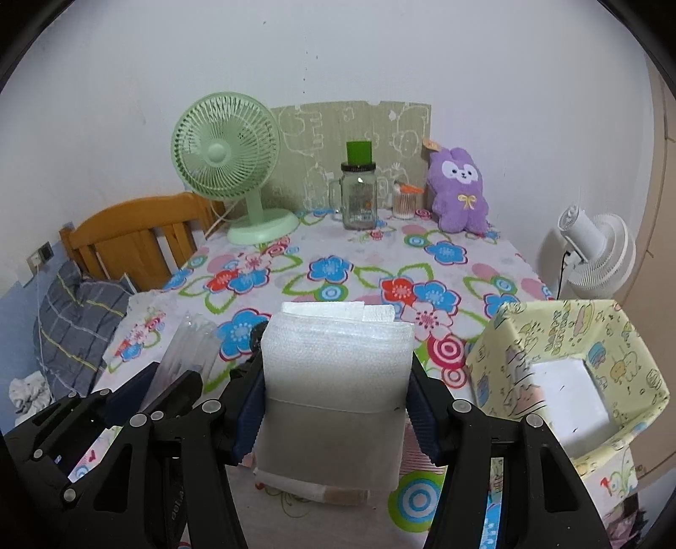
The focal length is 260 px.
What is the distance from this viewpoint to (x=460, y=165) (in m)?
0.499

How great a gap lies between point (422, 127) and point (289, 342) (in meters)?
0.634

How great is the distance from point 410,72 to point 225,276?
61.1cm

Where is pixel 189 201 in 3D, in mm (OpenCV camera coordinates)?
(-410, -247, 619)

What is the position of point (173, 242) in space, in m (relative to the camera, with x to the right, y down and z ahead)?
(-0.520, -0.151, 0.708)

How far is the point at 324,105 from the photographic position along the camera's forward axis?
0.504m

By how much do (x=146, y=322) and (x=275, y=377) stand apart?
381 mm

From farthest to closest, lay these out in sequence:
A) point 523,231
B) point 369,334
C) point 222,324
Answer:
point 523,231 > point 222,324 > point 369,334

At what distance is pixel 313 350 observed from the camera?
93 mm

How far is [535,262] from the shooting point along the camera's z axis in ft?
2.302

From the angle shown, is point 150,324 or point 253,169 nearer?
point 150,324

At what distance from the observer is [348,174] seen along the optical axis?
0.481 meters

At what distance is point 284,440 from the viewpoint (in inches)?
3.72

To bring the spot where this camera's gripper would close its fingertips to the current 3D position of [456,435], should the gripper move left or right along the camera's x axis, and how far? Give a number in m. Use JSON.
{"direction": "right", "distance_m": 0.035}

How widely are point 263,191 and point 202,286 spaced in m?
0.348

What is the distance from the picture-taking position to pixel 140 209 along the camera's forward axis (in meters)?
0.629

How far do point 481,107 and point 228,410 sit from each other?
745 millimetres

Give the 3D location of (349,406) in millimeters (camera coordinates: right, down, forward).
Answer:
(5, 44, 91)

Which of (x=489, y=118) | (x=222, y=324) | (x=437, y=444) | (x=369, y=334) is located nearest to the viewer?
(x=437, y=444)

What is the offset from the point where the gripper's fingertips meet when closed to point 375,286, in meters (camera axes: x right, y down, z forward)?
(0.057, -0.041, 0.254)

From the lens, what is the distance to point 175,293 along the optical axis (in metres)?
0.405

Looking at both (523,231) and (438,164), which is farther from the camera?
(523,231)

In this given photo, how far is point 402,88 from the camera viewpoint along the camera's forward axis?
46.3cm

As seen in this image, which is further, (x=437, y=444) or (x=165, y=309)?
(x=165, y=309)

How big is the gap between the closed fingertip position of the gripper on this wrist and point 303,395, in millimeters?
39

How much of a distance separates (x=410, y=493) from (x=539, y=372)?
188mm

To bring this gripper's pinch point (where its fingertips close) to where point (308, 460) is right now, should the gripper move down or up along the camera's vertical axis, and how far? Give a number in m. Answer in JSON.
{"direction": "down", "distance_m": 0.036}
